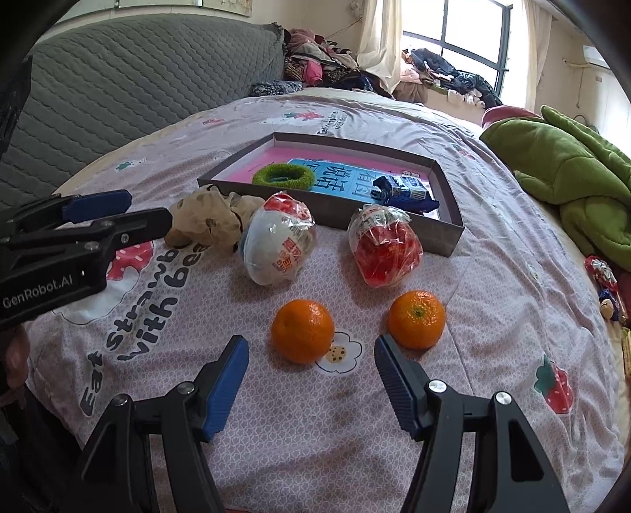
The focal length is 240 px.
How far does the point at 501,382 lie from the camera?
126 mm

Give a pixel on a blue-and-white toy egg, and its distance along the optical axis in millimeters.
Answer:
(278, 251), 152 millimeters

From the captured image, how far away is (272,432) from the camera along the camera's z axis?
114 millimetres

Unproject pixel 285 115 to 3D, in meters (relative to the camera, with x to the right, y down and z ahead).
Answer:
(-0.079, -0.457, 0.575)

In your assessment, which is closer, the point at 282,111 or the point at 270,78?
the point at 282,111

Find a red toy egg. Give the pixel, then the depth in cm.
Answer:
(385, 245), 15.7 cm

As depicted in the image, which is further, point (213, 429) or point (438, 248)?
point (438, 248)

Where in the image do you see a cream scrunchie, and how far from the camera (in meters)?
(209,221), 0.167 meters

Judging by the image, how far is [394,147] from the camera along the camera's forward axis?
45.0cm

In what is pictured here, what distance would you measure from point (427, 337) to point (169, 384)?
0.165 meters

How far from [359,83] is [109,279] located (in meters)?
2.085

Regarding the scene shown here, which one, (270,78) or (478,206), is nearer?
(478,206)

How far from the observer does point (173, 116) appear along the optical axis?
0.662 metres

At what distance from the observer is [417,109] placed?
40.46 inches

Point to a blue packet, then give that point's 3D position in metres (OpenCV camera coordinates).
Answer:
(402, 191), at (0.099, -0.094, 0.245)

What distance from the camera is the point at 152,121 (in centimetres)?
58.2

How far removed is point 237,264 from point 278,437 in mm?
131

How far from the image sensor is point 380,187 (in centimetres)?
28.6

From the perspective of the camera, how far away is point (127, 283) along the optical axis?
177 mm

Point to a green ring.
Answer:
[283,176]

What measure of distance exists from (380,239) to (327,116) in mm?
605

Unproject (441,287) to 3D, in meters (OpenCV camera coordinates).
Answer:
(0.109, 0.010, 0.186)
